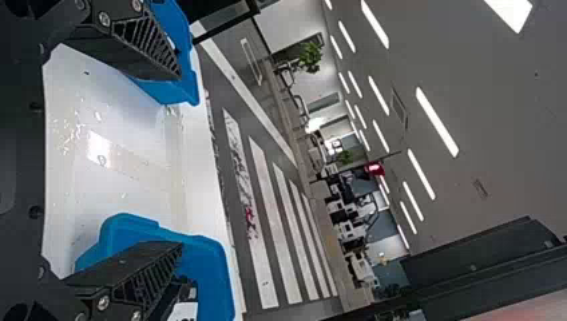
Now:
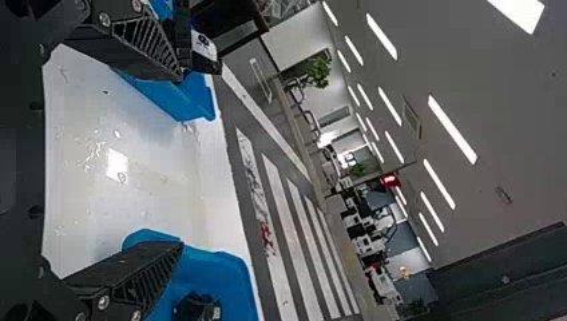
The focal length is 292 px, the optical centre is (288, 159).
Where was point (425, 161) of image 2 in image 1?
[410, 151]
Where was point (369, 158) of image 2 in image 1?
[356, 146]
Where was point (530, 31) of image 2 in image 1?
[517, 30]
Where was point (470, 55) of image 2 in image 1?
[459, 49]
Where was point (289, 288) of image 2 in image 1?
[270, 270]
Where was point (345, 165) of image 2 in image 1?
[332, 151]
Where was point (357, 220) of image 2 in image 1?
[340, 206]
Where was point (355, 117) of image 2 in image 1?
[344, 104]
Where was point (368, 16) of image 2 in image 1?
[363, 3]
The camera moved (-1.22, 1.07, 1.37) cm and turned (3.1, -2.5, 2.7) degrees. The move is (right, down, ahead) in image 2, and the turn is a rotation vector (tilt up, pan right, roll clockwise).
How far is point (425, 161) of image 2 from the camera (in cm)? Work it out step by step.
In image 1: (410, 151)
Lens distortion: small
Without the rotation = (410, 151) rotated by (-3.1, 2.5, -2.7) degrees = (425, 161)
Parallax in x = 425 − 425 = 0 px, too small to triangulate
Depth ≈ 627.8 cm
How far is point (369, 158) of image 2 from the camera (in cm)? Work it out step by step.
In image 1: (356, 146)
Lens distortion: small
Without the rotation = (356, 146) rotated by (-3.1, 2.5, -2.7) degrees = (369, 158)
Parallax in x = 369 − 369 = 0 px, too small to triangulate
Depth ≈ 796.6 cm
